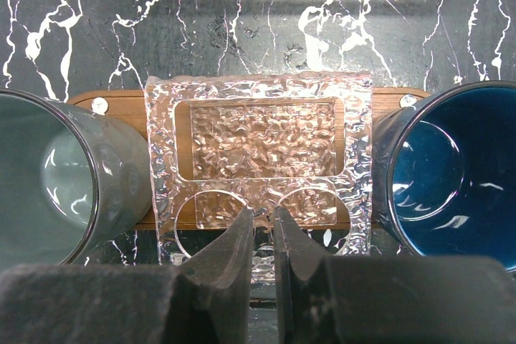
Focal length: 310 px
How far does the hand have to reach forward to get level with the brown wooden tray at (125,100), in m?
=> 0.099 m
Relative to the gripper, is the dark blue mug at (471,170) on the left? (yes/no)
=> No
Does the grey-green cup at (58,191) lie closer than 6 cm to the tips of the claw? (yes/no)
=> No
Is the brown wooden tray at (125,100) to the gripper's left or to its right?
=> Left
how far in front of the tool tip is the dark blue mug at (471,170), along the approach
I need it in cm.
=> 4.7 cm
